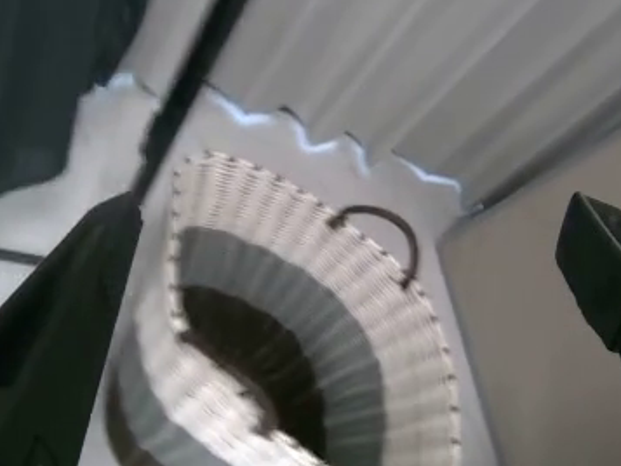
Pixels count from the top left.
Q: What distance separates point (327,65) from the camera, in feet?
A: 4.5 feet.
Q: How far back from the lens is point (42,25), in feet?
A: 1.9 feet.
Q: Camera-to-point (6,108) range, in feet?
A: 2.1 feet.
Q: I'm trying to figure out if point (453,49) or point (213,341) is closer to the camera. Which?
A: Point (213,341).
